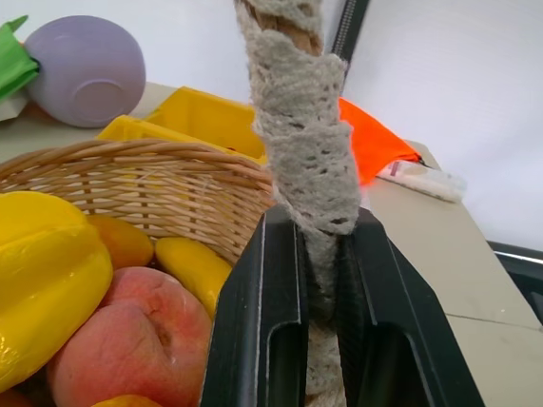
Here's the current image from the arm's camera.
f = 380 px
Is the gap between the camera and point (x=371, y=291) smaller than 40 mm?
No.
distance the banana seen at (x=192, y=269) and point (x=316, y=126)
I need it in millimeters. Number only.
170
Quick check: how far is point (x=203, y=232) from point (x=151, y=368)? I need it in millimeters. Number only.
111
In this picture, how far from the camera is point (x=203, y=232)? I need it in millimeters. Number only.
251
